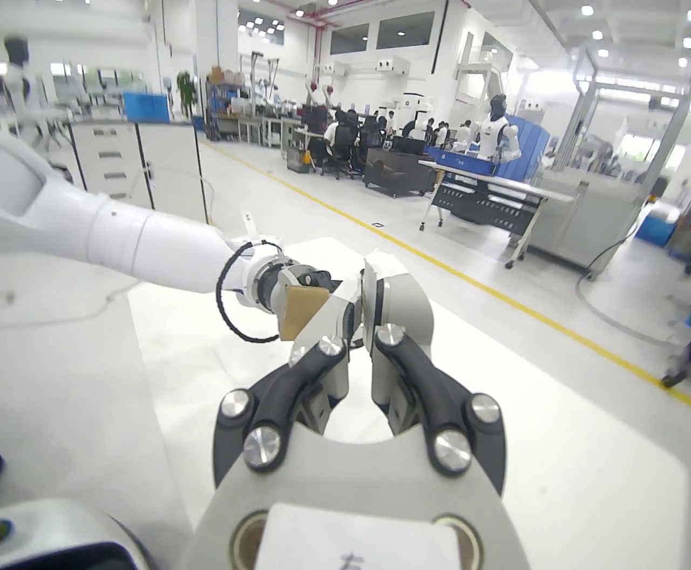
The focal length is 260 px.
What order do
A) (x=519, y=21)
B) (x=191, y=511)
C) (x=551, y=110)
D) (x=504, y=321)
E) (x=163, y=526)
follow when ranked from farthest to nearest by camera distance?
(x=551, y=110)
(x=519, y=21)
(x=504, y=321)
(x=163, y=526)
(x=191, y=511)

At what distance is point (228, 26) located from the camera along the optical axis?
4.49 metres

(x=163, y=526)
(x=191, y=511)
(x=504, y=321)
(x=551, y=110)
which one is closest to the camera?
(x=191, y=511)

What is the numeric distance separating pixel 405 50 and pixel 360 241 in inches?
207.55

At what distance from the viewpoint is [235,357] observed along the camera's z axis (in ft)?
1.53

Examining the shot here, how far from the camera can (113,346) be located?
1.24 metres

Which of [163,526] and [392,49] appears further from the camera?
[392,49]

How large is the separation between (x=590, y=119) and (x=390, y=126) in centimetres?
300.1

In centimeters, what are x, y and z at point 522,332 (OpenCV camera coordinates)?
(115.9, 38.5, 169.3)

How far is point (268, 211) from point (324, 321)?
326.5cm

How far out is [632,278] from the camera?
2.62 m

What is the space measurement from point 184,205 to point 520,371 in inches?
99.86

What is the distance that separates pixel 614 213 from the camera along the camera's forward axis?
2.23 meters

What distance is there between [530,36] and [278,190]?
5353 mm

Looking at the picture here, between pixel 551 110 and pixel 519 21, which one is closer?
pixel 519 21

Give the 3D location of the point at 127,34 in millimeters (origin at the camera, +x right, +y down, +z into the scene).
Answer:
(-4144, -4493, 4150)

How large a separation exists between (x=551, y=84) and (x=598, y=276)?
4.39 meters

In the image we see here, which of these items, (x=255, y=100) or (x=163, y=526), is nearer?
(x=163, y=526)

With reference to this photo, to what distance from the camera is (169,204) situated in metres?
2.07

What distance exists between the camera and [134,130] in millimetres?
1725

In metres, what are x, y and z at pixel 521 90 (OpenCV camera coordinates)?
(3.378, -3.610, 4.791)

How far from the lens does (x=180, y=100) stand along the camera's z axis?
503.8cm

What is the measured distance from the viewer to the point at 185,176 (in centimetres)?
207.1
